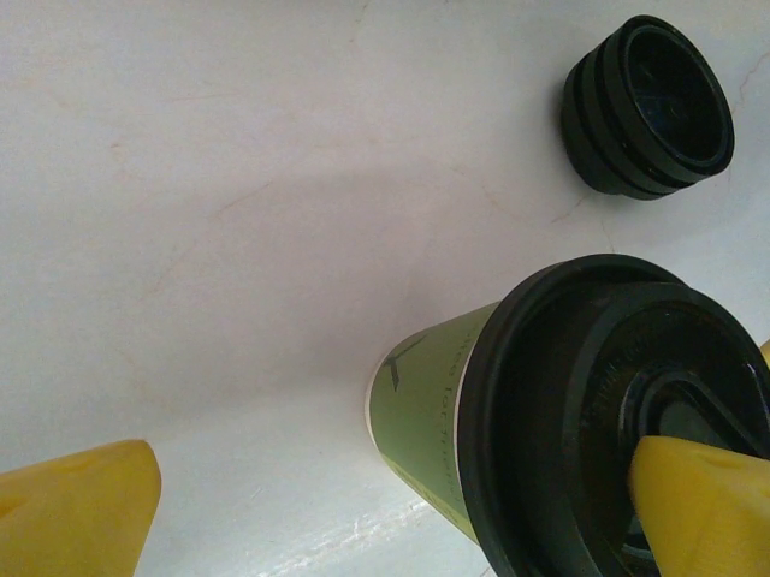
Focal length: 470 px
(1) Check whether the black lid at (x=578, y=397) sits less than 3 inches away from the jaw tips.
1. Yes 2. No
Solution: 1
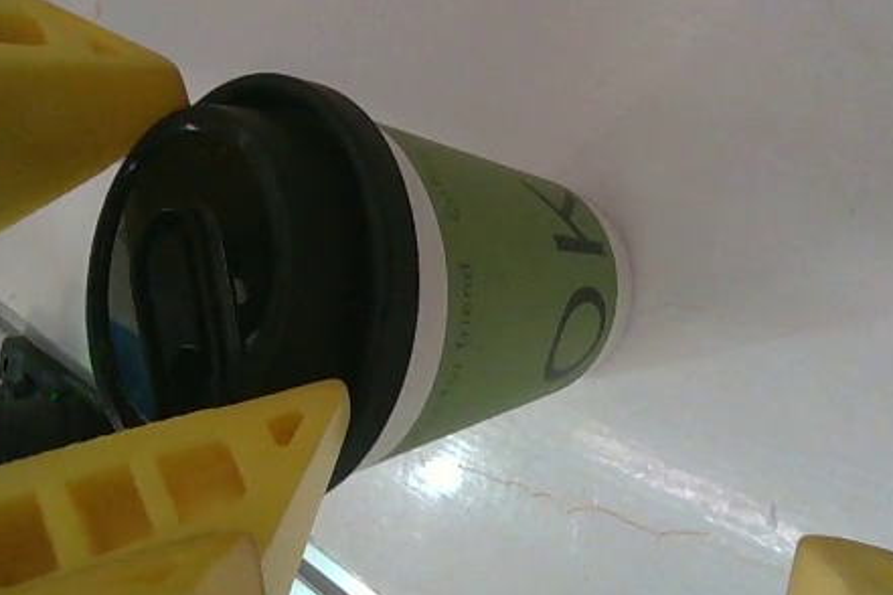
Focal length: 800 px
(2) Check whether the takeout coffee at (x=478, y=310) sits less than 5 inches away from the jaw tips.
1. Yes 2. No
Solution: 1
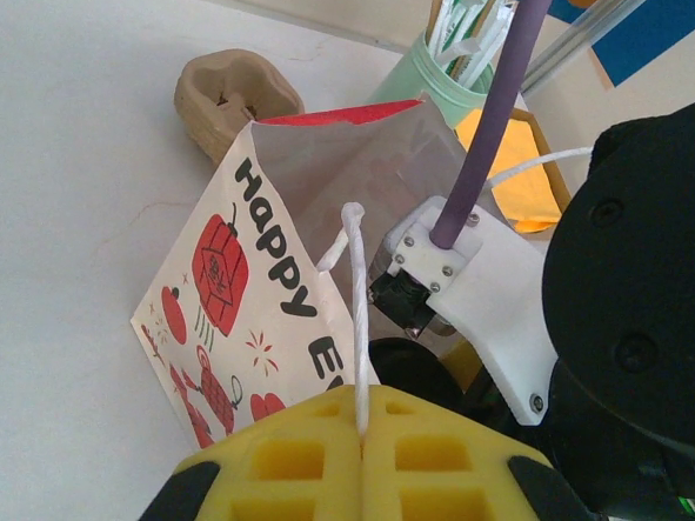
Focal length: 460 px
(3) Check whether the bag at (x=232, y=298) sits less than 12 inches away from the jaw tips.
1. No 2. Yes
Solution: 2
